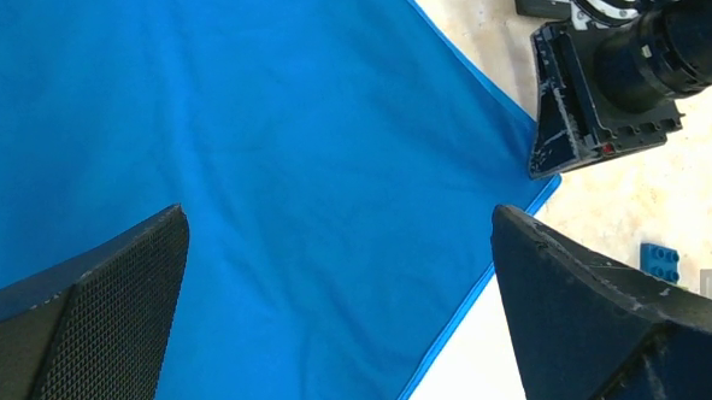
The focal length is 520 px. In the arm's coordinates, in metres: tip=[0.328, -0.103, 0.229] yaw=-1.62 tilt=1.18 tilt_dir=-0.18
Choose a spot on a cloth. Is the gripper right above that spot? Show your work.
Cloth: pixel (103, 24)
Where the gripper would land: (246, 268)
Error right in the picture ≈ -0.106 m
Error up in the picture ≈ 0.157 m
Picture right, in the arm's axes = (cos(yaw), sin(yaw)) = (cos(-1.62), sin(-1.62)) = (-0.049, -0.999)
Picture up, in the arm's axes = (-sin(yaw), cos(yaw)) = (0.999, -0.049)
Move = error right × picture right + error up × picture up = -0.106 × (-0.049, -0.999) + 0.157 × (0.999, -0.049) = (0.162, 0.098) m
Target = tip + move = (0.328, -0.103) + (0.162, 0.098) = (0.490, -0.005) m
Length of the move = √(0.162² + 0.098²) = 0.189 m
Lined up (within 0.02 m)? 0.189 ≥ 0.02, so no
